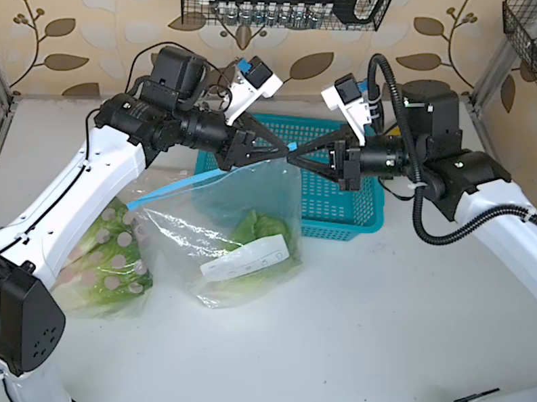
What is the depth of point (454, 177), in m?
0.574
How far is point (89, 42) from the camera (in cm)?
115.0
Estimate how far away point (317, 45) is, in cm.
114.6
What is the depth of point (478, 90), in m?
1.227
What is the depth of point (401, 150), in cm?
65.8
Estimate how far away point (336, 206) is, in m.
1.030
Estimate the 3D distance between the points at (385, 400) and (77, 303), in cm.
52.7
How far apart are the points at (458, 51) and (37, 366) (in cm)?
107.8
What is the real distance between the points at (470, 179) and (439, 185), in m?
0.034
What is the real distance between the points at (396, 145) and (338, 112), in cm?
8.8
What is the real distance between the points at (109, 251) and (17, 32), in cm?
57.0
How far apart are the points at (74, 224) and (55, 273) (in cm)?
5.0
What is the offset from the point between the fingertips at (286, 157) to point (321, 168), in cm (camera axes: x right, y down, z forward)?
4.9, 1.5, -0.7
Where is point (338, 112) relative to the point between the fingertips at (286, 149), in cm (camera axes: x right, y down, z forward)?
6.0, -5.0, -5.2
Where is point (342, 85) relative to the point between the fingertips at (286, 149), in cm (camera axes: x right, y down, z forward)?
6.3, -8.4, -6.0
